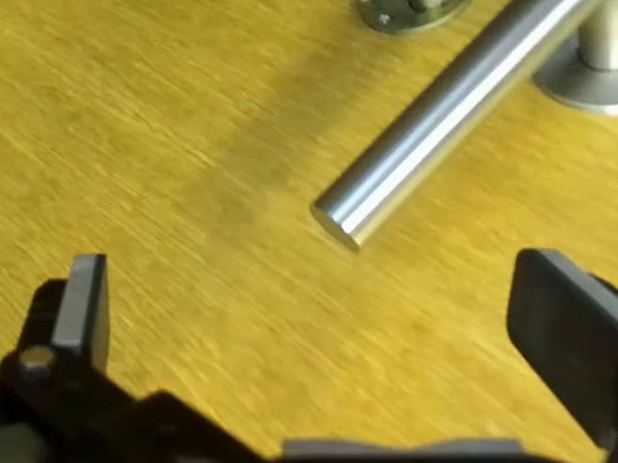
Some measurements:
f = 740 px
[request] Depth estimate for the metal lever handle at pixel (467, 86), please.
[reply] Its depth is about 21.4 centimetres.
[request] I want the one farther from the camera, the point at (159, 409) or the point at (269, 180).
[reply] I think the point at (269, 180).
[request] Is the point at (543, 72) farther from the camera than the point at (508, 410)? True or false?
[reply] True.
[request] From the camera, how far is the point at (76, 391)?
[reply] It's roughly 10.5 centimetres from the lens.
